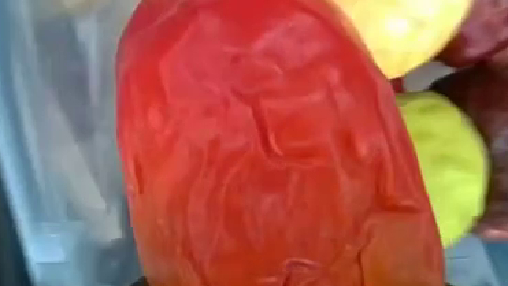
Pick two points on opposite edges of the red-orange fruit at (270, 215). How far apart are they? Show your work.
Real span ≈ 5.0 cm
Endpoints: (138, 254), (420, 173)
Span in pixels = √((420 − 138)² + (254 − 173)²) = 293 px
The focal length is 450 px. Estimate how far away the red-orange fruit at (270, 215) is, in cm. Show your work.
Depth = focal length × real span ÷ span in pixels = 450 × 5.0 ÷ 293 = 7.7 cm
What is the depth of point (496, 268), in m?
0.237
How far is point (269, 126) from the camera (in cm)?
7.1
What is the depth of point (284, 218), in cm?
7.2
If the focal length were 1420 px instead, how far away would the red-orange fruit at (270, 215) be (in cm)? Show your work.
Depth = focal length × real span ÷ span in pixels = 1420 × 5.0 ÷ 293 = 24.2 cm
